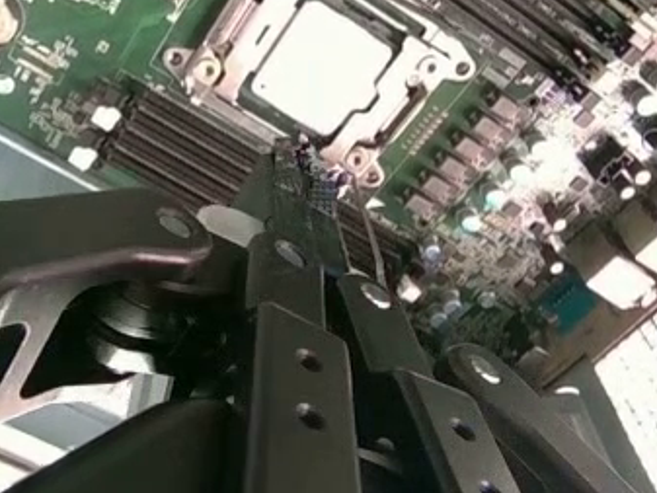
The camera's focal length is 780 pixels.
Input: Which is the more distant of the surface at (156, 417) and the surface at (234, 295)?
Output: The surface at (234, 295)
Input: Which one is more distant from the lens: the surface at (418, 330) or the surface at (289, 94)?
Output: The surface at (418, 330)
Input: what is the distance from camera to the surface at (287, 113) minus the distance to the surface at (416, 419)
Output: Approximately 20.2 centimeters
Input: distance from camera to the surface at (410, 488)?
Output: Approximately 9.1 centimeters
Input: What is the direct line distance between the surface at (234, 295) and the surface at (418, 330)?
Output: Approximately 26.4 centimeters
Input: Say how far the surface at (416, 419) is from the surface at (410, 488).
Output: Approximately 0.9 centimeters
